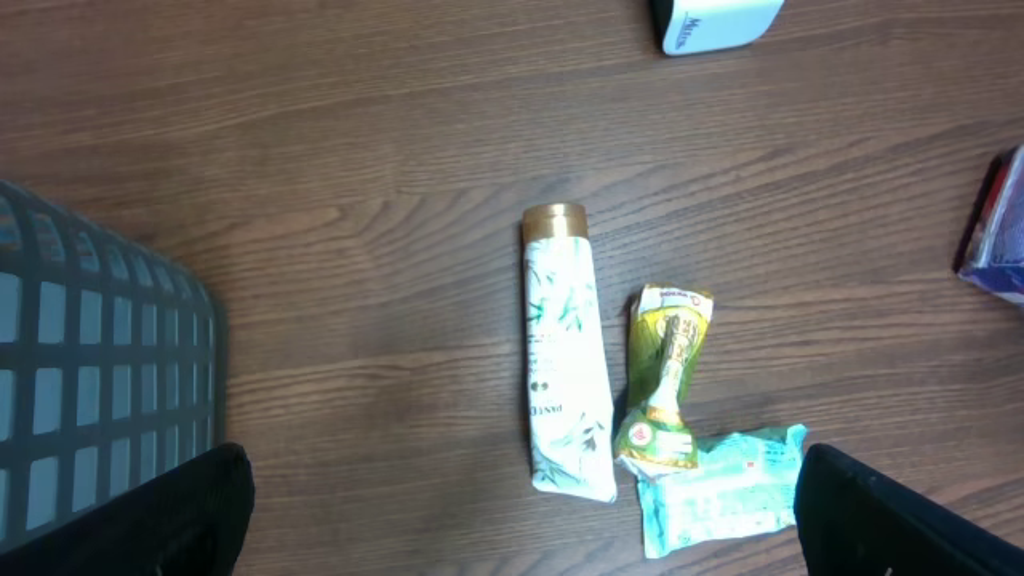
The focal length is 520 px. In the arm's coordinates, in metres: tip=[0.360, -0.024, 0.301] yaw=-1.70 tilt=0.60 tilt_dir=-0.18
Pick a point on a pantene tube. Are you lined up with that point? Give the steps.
Pantene tube: pixel (567, 370)
Spot straight below the gripper: (498, 391)
Error right in the image ≈ 0.046 m
Error up in the image ≈ 0.017 m
Image right, in the arm's axes = (cos(yaw), sin(yaw)) = (cos(-1.70), sin(-1.70)) = (-0.129, -0.992)
Image up, in the arm's axes = (-sin(yaw), cos(yaw)) = (0.992, -0.129)
Move = error right × image right + error up × image up = 0.046 × (-0.129, -0.992) + 0.017 × (0.992, -0.129) = (0.011, -0.048) m
New position = tip + move = (0.360, -0.024) + (0.011, -0.048) = (0.371, -0.072) m
Length of the move = √(0.011² + (-0.048)²) = 0.049 m
Lined up (within 0.02 m)? 0.049 ≥ 0.02, so no
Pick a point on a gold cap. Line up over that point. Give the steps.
Gold cap: pixel (552, 221)
Spot straight below the gripper: (498, 391)
Error right in the image ≈ 0.036 m
Error up in the image ≈ 0.123 m
Image right, in the arm's axes = (cos(yaw), sin(yaw)) = (cos(-1.70), sin(-1.70)) = (-0.129, -0.992)
Image up, in the arm's axes = (-sin(yaw), cos(yaw)) = (0.992, -0.129)
Move = error right × image right + error up × image up = 0.036 × (-0.129, -0.992) + 0.123 × (0.992, -0.129) = (0.117, -0.052) m
New position = tip + move = (0.360, -0.024) + (0.117, -0.052) = (0.477, -0.076) m
Length of the move = √(0.117² + (-0.052)²) = 0.128 m
Lined up already (within 0.02 m)? 0.128 ≥ 0.02, so no
